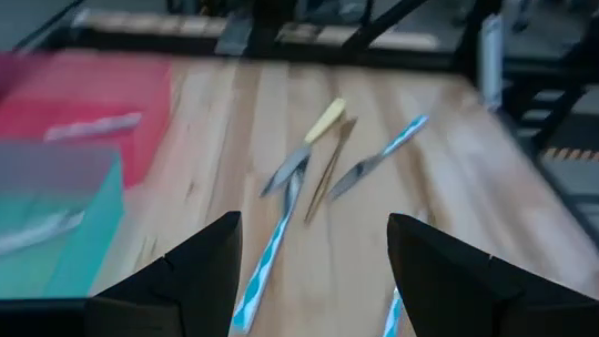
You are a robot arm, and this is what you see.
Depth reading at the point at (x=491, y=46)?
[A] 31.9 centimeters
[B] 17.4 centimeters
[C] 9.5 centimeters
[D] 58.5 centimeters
[D]
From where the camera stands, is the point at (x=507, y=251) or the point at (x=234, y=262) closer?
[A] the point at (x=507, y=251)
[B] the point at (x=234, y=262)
[B]
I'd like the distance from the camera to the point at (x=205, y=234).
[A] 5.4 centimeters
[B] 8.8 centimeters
[B]
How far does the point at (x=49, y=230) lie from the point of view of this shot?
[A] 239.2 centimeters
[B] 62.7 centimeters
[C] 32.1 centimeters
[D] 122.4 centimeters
[C]
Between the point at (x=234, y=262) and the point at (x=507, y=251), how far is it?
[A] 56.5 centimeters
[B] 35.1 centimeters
[B]
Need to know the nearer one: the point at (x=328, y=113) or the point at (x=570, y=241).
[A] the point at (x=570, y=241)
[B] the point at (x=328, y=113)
[A]
